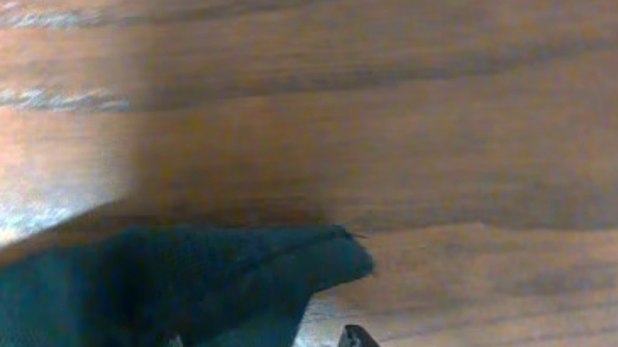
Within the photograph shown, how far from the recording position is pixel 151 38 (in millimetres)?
105

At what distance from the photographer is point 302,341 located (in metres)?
0.115

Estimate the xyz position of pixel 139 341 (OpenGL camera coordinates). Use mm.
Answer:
(-35, -35, -111)

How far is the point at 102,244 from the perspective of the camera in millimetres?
108

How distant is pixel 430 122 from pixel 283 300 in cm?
4.7

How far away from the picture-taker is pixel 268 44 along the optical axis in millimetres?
109

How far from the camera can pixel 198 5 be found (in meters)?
0.106

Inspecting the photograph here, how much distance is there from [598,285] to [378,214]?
5.1 cm

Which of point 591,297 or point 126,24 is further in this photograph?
point 591,297

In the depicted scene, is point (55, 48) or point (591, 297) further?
point (591, 297)

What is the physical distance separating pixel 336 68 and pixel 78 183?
0.056 m

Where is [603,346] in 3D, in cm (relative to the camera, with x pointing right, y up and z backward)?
(6.4, -3.8, -12.6)

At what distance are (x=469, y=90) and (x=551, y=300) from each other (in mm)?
49

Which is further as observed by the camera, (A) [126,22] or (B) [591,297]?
(B) [591,297]

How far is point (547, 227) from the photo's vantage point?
0.121 meters

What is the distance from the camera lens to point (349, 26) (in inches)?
4.34

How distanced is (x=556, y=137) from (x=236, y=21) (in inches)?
2.77

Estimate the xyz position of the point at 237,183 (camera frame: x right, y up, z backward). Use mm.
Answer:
(-15, -2, -111)

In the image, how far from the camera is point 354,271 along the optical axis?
0.116 m

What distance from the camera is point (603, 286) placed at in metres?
0.124
